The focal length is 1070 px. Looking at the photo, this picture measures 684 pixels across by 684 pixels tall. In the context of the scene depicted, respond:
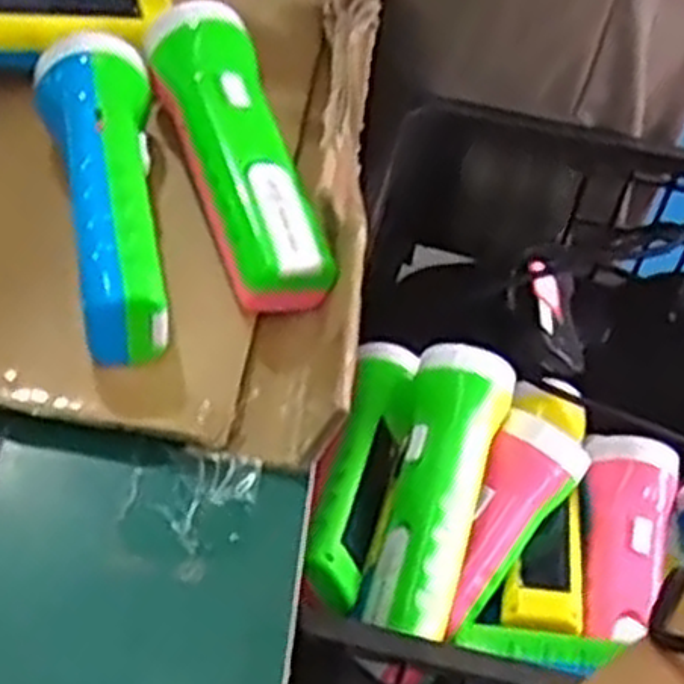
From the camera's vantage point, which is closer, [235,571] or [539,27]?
[235,571]

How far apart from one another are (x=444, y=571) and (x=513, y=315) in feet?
0.639

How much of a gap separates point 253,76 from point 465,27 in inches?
9.31

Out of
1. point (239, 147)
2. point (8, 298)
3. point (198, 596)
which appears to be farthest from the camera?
point (239, 147)

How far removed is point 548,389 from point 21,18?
1.167 feet

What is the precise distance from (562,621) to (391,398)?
0.148m

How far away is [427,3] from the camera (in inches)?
27.73

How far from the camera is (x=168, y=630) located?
38.7 centimetres

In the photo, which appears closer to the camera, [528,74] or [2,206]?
[2,206]

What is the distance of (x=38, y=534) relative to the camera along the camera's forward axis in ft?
1.320

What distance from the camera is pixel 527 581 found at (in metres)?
0.574

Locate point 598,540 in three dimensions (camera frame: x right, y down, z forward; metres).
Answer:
(0.142, 0.110, 0.594)

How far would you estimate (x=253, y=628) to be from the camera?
1.277 ft

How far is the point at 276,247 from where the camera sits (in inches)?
17.92

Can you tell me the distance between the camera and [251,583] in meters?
0.401

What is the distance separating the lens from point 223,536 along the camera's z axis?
16.24 inches

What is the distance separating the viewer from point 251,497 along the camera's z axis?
1.391ft

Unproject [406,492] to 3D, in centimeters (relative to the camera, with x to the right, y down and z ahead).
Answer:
(3.3, 7.8, 55.4)

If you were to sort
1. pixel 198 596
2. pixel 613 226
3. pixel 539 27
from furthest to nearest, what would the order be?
pixel 613 226 → pixel 539 27 → pixel 198 596

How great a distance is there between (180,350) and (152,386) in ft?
0.066

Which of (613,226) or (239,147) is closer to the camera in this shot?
(239,147)

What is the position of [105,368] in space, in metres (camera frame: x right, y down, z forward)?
(-0.097, 0.011, 0.439)

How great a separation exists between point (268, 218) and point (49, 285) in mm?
96
